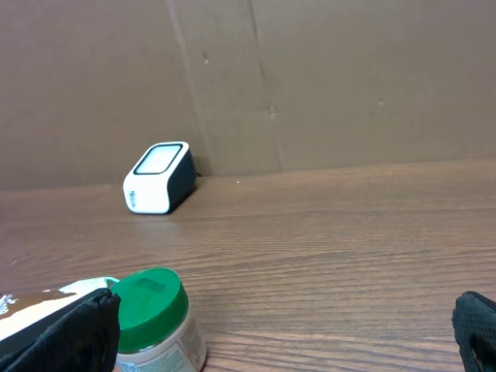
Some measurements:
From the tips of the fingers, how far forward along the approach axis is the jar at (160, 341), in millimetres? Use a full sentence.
In the pointing direction, the distance still to close between the jaws and the jar at (160, 341) is 102 millimetres.
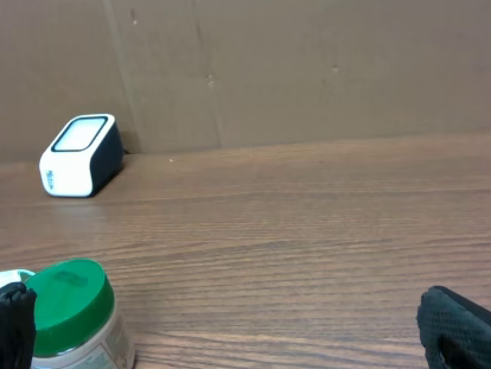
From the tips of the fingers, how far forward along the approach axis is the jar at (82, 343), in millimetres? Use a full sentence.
In the pointing direction, the distance still to close between the jaws and the jar at (82, 343) is 102 millimetres.
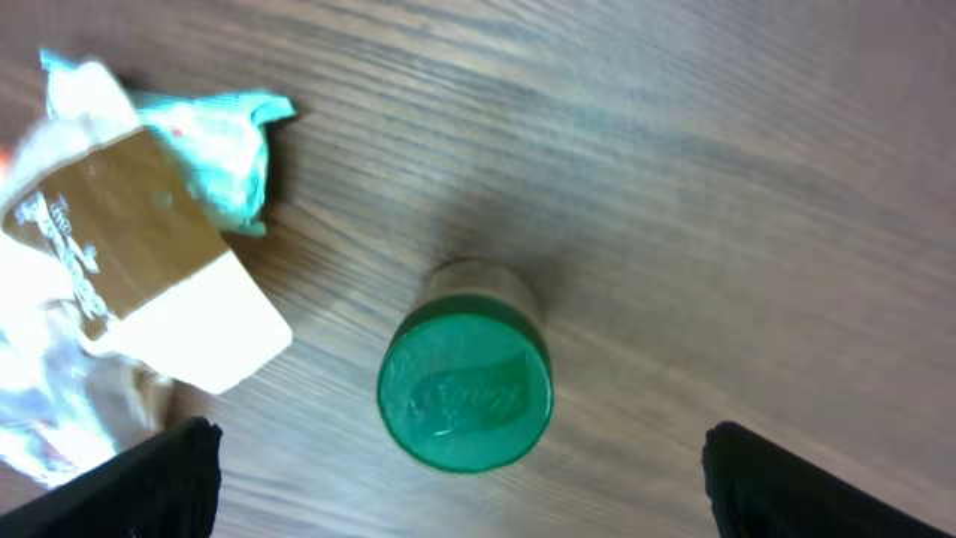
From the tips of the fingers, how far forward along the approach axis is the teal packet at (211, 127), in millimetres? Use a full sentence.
In the pointing direction, the distance still to close between the jaws and the teal packet at (211, 127) is 140 millimetres.
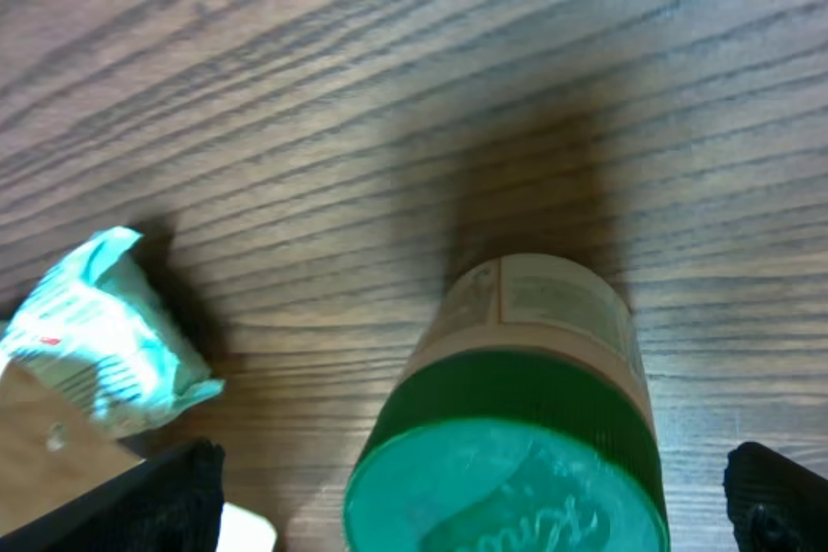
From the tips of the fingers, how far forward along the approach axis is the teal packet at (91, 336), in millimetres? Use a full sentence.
In the pointing direction, the distance still to close between the jaws and the teal packet at (91, 336) is 67 millimetres.
